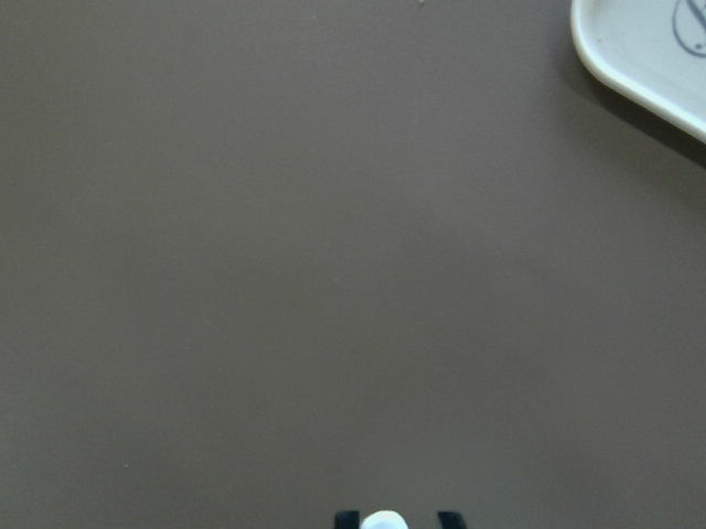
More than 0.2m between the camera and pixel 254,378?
Yes.
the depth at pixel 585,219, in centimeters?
21
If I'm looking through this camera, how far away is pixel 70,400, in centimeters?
29
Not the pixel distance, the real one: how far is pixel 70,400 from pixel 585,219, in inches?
11
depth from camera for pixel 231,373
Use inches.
10
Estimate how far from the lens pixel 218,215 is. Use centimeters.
26
